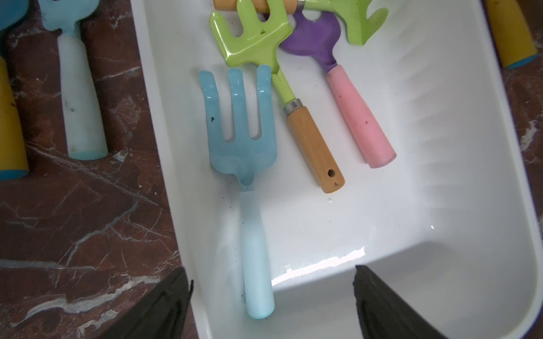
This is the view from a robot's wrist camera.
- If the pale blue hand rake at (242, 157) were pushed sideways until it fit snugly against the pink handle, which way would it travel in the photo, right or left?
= right
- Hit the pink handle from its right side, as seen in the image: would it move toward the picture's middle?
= yes
